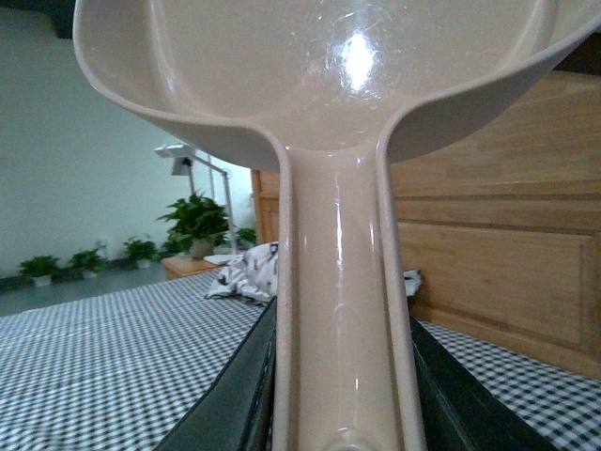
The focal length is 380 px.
Depth to the pink dustpan at (329,85), please.
[A] 354 millimetres
[B] 1526 millimetres
[C] 170 millimetres
[D] 735 millimetres
Answer: C
For the spot at pixel (554,276) and the spot at pixel (333,73), which is farther from the camera?
[A] the spot at pixel (554,276)
[B] the spot at pixel (333,73)
Answer: A
Depth to the spot at pixel (100,39), please.
[A] 323 millimetres
[B] 167 millimetres
Answer: B
I'm trying to figure out if the spot at pixel (335,127) or the spot at pixel (107,366) is closer to the camera. Which?
[A] the spot at pixel (107,366)
[B] the spot at pixel (335,127)
Answer: B
Let me know the depth of the spot at pixel (468,59).
[A] 158 millimetres
[B] 72 millimetres
Answer: A
Please compute the straight-line distance between the pink dustpan at (329,85) and the spot at pixel (362,74).
Answer: 16 millimetres.
What is the depth value of the spot at pixel (362,74)?
[A] 26 millimetres
[B] 90 millimetres
[C] 168 millimetres
[D] 48 millimetres
Answer: C
